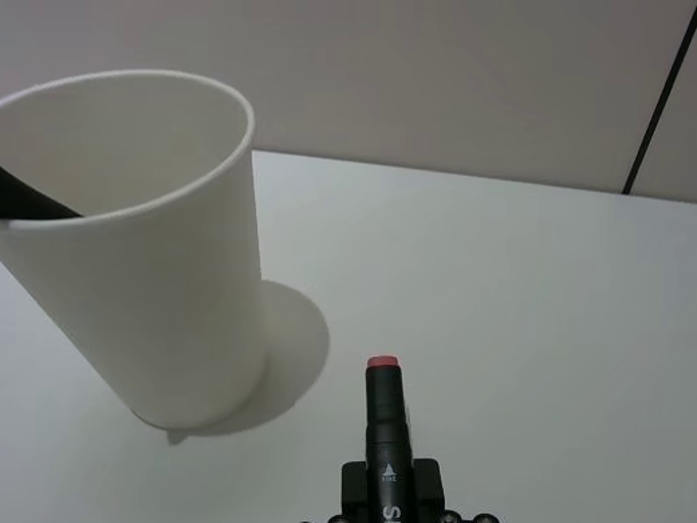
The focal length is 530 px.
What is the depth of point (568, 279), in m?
0.278
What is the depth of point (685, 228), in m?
0.306
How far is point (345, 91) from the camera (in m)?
0.323
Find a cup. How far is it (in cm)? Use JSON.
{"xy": [149, 282], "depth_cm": 14.6}
